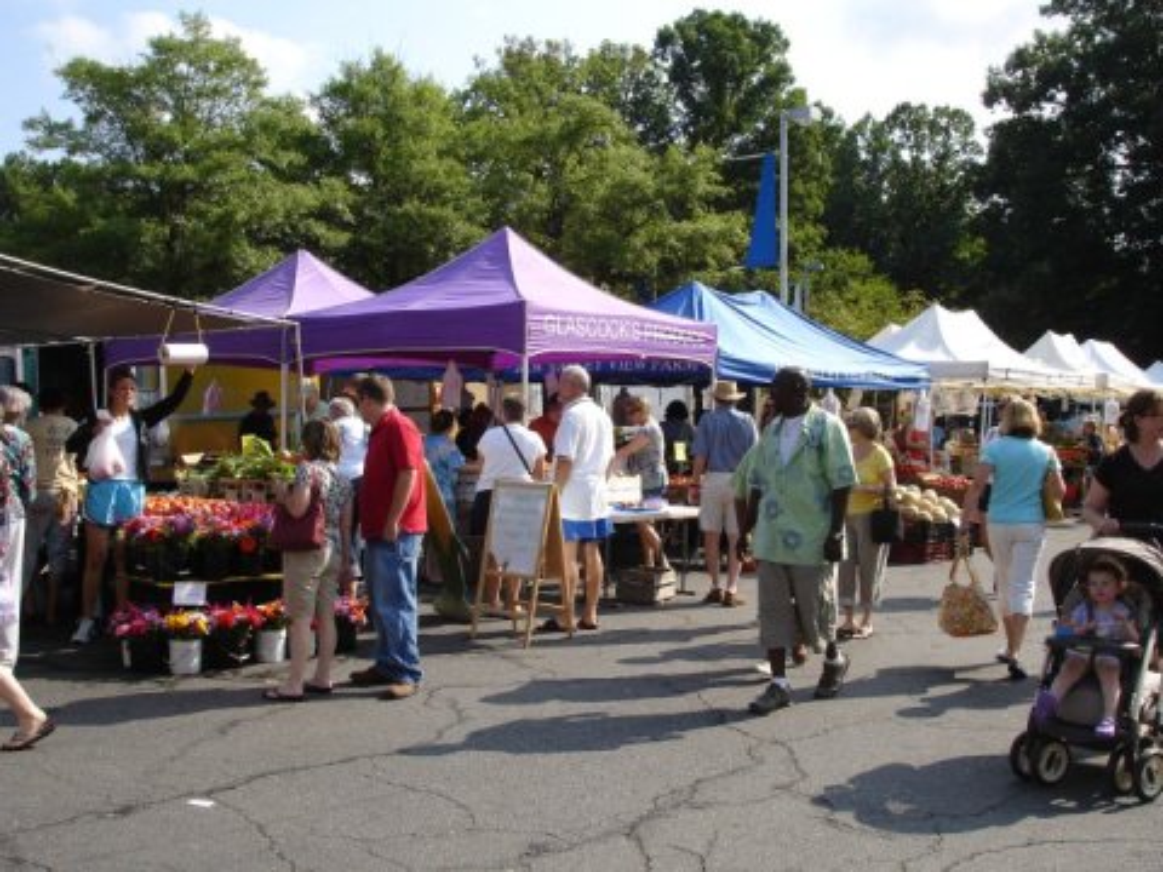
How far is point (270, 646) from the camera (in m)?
8.13
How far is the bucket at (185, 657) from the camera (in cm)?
777.0
